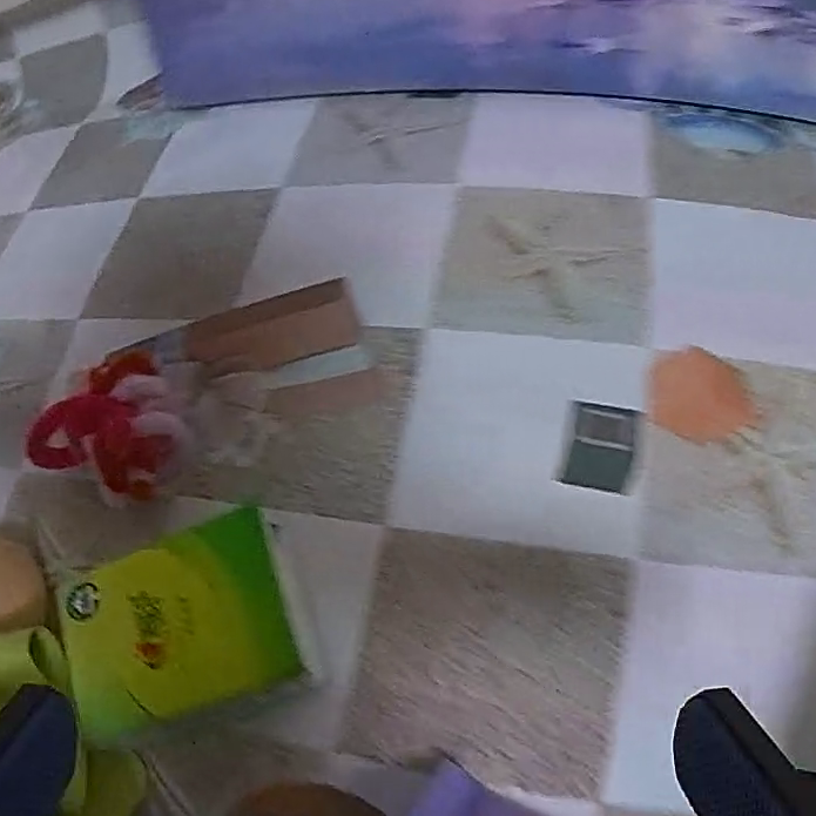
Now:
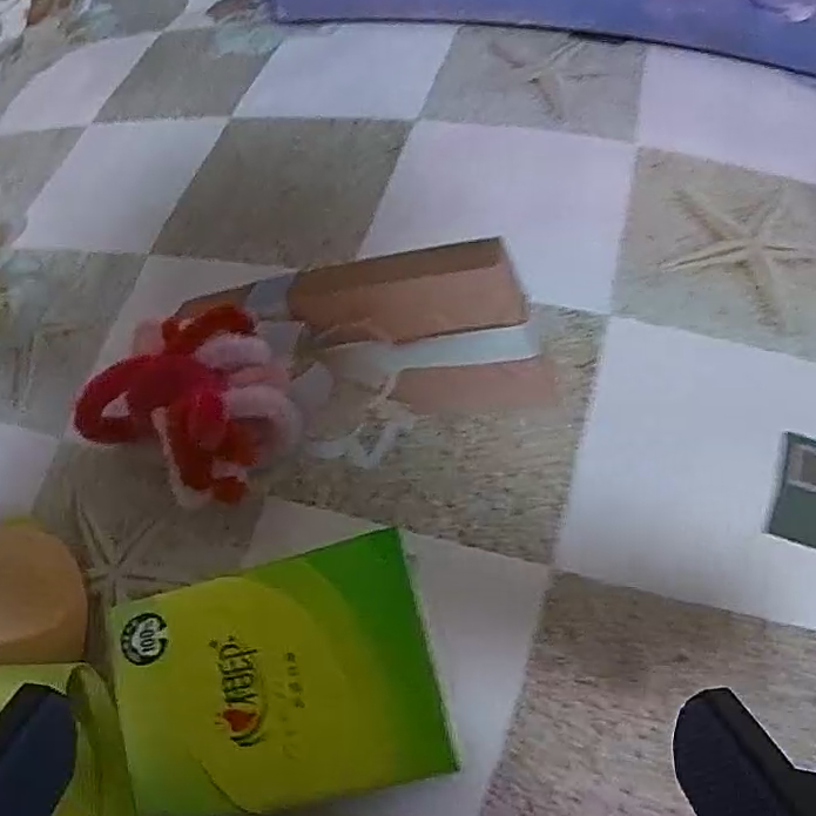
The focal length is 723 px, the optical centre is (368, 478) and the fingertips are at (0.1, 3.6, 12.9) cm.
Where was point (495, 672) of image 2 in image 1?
[346, 607]
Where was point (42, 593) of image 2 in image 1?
[11, 585]
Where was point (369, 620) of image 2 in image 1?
[239, 573]
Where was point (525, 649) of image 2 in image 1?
[368, 588]
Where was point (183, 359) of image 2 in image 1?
[102, 397]
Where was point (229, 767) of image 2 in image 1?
[145, 685]
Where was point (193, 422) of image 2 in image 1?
[109, 442]
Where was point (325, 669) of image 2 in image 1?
[209, 608]
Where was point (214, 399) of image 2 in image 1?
[124, 424]
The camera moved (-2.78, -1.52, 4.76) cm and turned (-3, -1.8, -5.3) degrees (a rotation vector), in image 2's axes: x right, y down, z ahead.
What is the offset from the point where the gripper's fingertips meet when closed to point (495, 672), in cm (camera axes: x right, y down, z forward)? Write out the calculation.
In image 1: (346, 607)
Lens distortion: small
Corrected for the turn = (346, 607) rotated by (3, 1.8, 5.3) degrees = (359, 567)
Parallax in x = 359 - 495 = -136 px
Pixels from centre = 359 - 368 = -9 px
Depth = (focal length * move right - pixels from centre * move ahead) / parallax = (723 * (-2.78) - (-9) * 4.76) / (-136) = (-2009.94 - (-42.84)) / (-136) = -1967.1 / (-136) = 14.5 cm
Right of the camera = (x - centre x) * depth / focal length = (495 - 368) * 14.5 / 723 = 2.5 cm
Down from the camera = (y - centre y) * depth / focal length = (672 - 478) * 14.5 / 723 = 3.9 cm
Offset = (right, down, depth) - fingertips = (2.5, 3.9, 14.5) - (0.1, 3.6, 12.9) = (2.4, 0.3, 1.6) cm
If I closed now, would that point be between the fingertips? maybe
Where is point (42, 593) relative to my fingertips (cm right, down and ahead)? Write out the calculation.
In image 1: (11, 585)
Lens distortion: noticeable, but triangulation still works here
Corrected for the turn = (11, 585) rotated by (3, 1.8, 5.3) degrees = (34, 514)
Parallax in y = 514 - 593 = -79 px
Pixels from centre = 514 - 478 = 36 px
Depth = (focal length * move down - pixels from centre * move ahead) / parallax = (723 * (-1.52) - 36 * 4.76) / (-79) = (-1098.96 - 171.36) / (-79) = -1270.32 / (-79) = 16.1 cm
Right of the camera ~ -7.9 cm
Down from the camera ~ 2.8 cm
Offset = (right, down, depth) - fingertips = (-7.9, 2.8, 16.1) - (0.1, 3.6, 12.9) = (-8.0, -0.8, 3.2) cm
If I closed now, would that point be between the fingertips? no
